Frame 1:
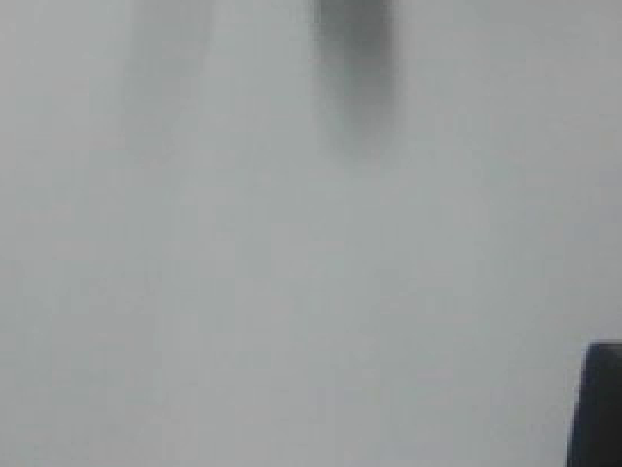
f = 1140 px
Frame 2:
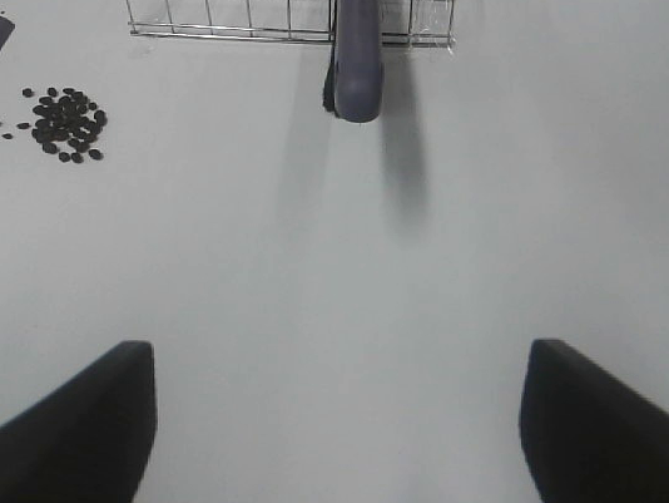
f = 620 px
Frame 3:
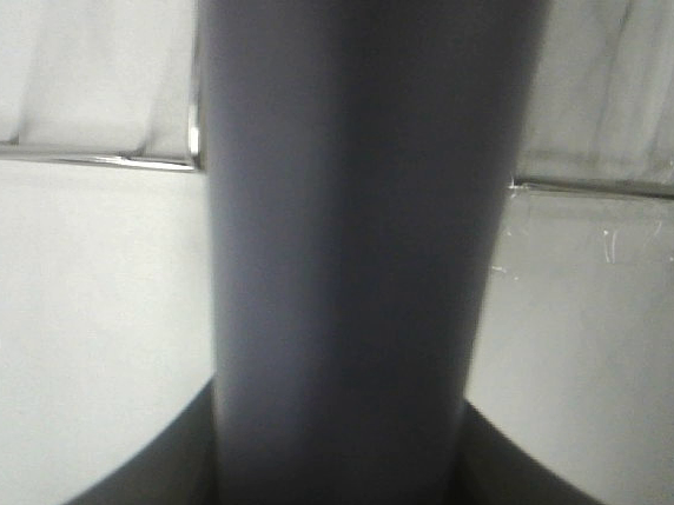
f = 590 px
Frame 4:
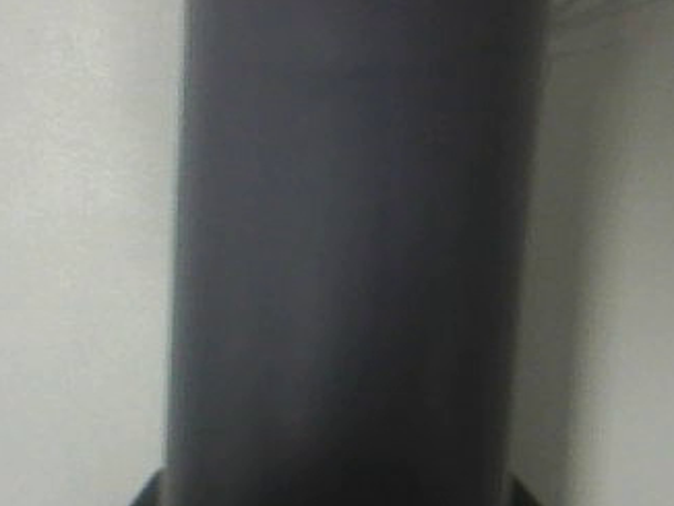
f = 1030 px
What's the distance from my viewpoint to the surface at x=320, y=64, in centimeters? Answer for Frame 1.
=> 46.7
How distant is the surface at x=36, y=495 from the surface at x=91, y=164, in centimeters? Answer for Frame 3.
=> 11.4
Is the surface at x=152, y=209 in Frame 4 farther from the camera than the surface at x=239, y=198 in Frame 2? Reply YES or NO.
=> NO.
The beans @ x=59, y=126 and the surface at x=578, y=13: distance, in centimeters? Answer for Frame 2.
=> 48.5
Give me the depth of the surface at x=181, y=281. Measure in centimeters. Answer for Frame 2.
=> 41.6
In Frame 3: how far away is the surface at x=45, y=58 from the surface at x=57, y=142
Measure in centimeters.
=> 2.4
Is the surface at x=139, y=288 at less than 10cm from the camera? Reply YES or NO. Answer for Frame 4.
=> NO.
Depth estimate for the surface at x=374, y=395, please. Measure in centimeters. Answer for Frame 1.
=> 38.5
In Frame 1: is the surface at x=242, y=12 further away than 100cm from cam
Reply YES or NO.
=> NO.
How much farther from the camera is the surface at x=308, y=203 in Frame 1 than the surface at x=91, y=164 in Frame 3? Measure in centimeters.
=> 25.2
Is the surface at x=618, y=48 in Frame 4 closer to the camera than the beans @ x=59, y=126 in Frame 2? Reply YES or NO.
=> YES.
